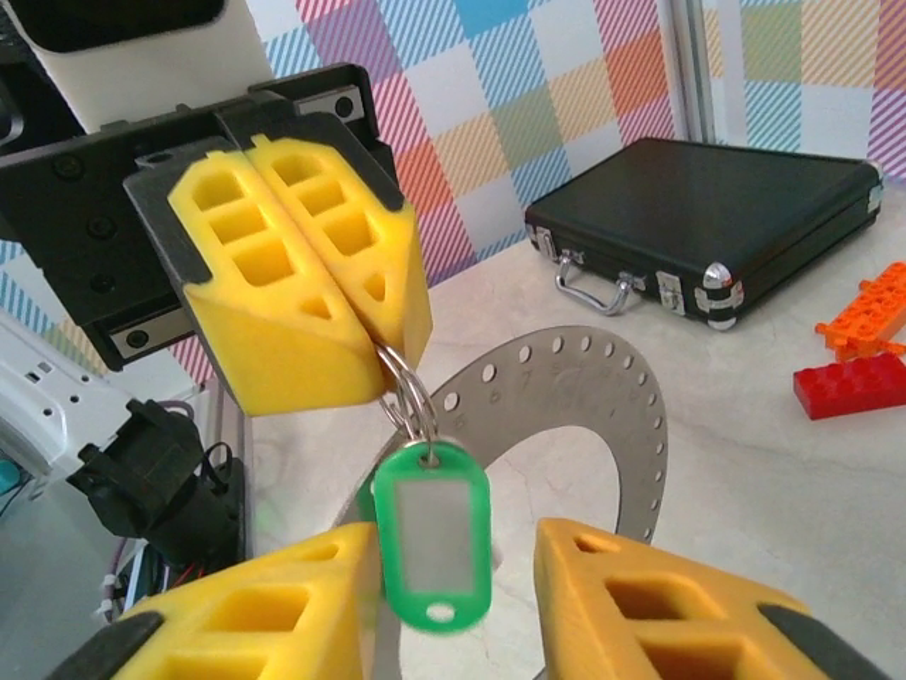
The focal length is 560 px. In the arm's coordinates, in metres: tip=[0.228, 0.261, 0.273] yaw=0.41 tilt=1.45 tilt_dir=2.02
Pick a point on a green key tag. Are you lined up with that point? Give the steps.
Green key tag: pixel (428, 531)
Where the gripper would land, going straight down: (467, 573)
Offset right in the image ≈ -0.005 m
Offset up in the image ≈ 0.006 m
Image right, in the arm's axes = (cos(yaw), sin(yaw)) = (cos(0.41), sin(0.41)) = (0.917, 0.399)
Image up, in the arm's axes = (-sin(yaw), cos(yaw)) = (-0.399, 0.917)
Move = offset right × image right + offset up × image up = -0.005 × (0.917, 0.399) + 0.006 × (-0.399, 0.917) = (-0.007, 0.004) m
Goal = tip + move = (0.228, 0.261) + (-0.007, 0.004) = (0.221, 0.265) m
Distance to move = √((-0.007)² + 0.004²) = 0.008 m
Lined up (within 0.02 m)? 0.008 < 0.02, so yes
